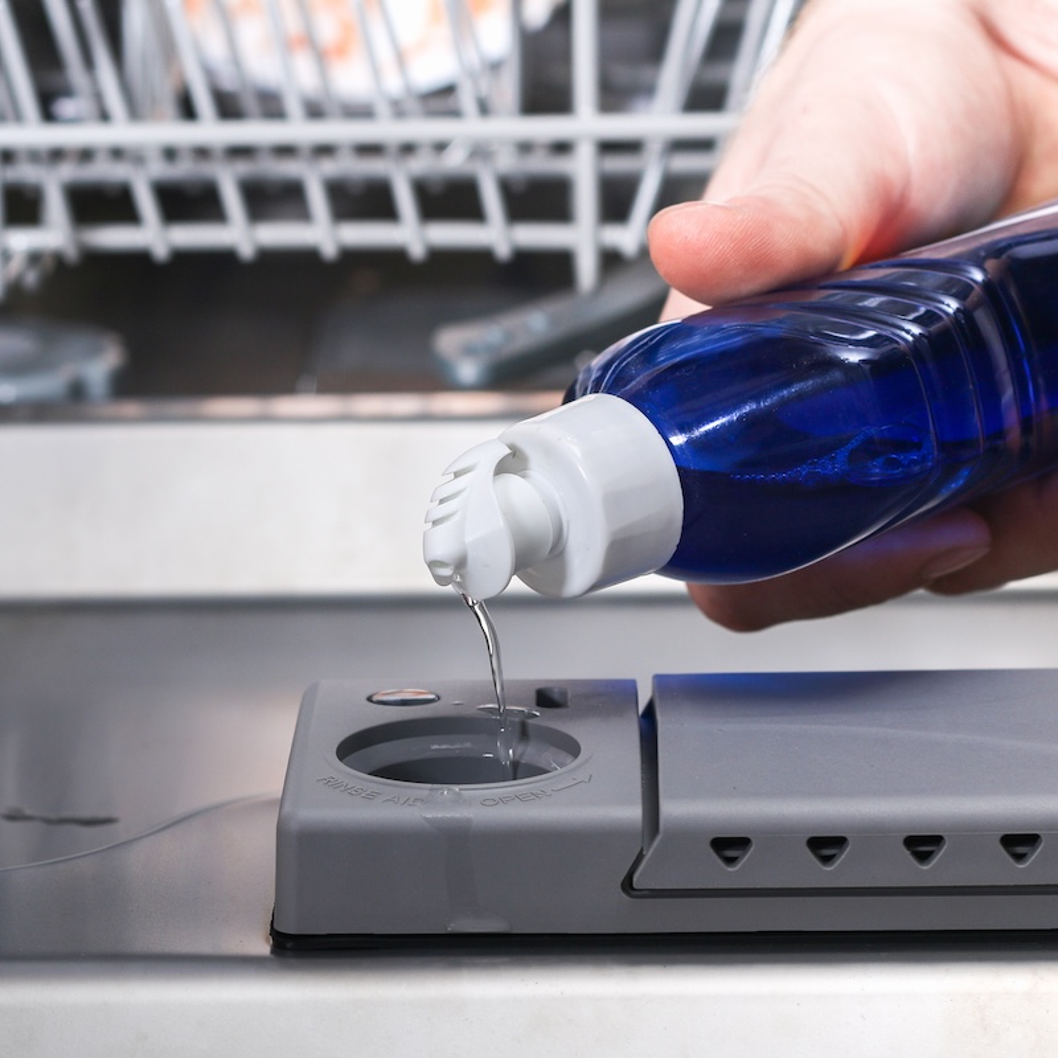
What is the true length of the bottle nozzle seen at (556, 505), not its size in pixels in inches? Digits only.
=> 1.5
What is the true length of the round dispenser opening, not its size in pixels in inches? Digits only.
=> 1.6
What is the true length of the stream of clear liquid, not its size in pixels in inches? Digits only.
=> 1.3
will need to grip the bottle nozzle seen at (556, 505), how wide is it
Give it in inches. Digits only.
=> 1.1
